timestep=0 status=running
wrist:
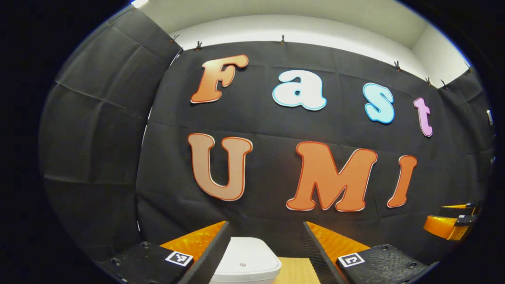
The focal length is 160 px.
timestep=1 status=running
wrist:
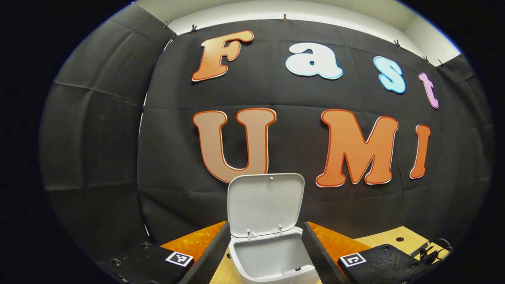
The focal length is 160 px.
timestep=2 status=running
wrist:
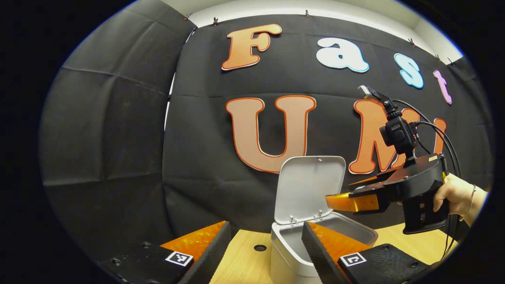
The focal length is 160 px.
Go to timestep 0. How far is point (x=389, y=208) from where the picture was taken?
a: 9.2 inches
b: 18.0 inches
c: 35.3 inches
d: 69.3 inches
b

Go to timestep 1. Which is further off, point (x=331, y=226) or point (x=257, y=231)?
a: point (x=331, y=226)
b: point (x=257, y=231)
a

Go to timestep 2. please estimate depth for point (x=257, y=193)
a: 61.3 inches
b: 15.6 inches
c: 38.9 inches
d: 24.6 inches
d

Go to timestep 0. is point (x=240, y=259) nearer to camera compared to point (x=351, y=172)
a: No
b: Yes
b

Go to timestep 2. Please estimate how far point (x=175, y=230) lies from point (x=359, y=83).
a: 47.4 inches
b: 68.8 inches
a

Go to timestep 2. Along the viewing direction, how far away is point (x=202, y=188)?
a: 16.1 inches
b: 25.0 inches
b

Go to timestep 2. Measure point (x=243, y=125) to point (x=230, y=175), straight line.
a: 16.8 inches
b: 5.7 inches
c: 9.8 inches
c

